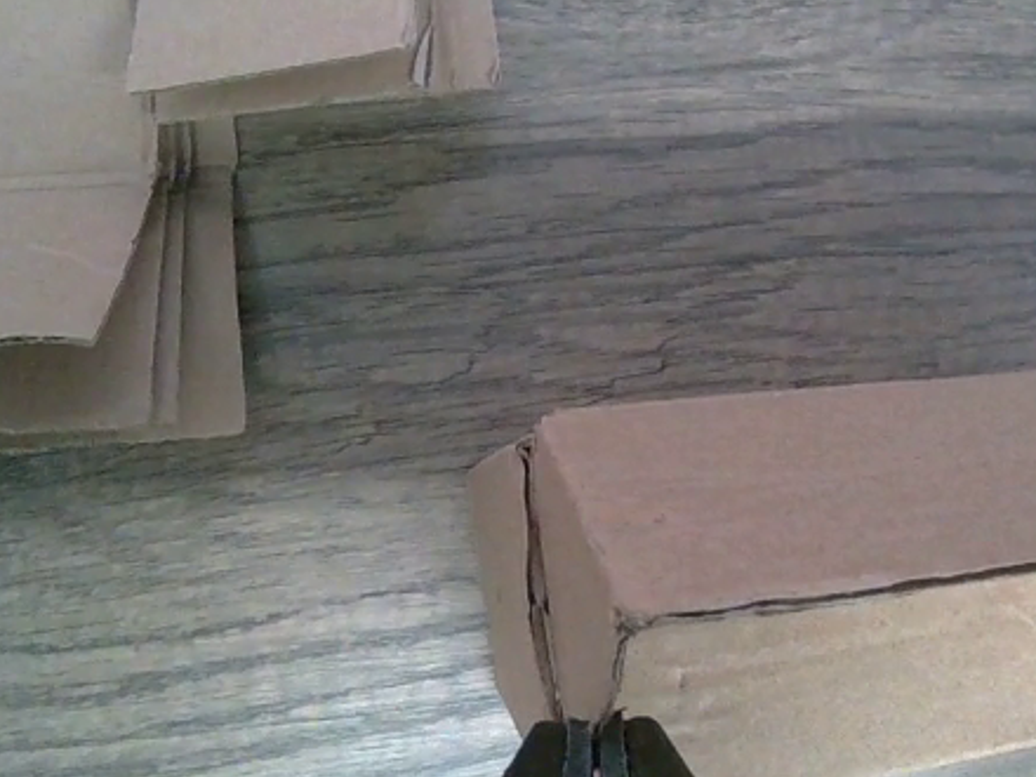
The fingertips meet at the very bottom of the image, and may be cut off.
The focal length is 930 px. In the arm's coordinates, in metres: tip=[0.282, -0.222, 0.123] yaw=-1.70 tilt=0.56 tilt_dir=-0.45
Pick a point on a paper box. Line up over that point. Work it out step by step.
Paper box: pixel (851, 582)
Where the gripper would land: (498, 639)
Error right in the image ~ 0.027 m
Error up in the image ~ 0.020 m
Image right, in the arm's axes = (cos(yaw), sin(yaw)) = (cos(-1.70), sin(-1.70)) = (-0.129, -0.992)
Image up, in the arm's axes = (-sin(yaw), cos(yaw)) = (0.992, -0.129)
Move = error right * image right + error up * image up = 0.027 * (-0.129, -0.992) + 0.020 * (0.992, -0.129) = (0.016, -0.029) m
Target = tip + move = (0.282, -0.222) + (0.016, -0.029) = (0.298, -0.251) m
Distance to move = sqrt(0.016**2 + (-0.029)**2) = 0.033 m
Already lined up (within 0.02 m)? 0.033 >= 0.02, so no
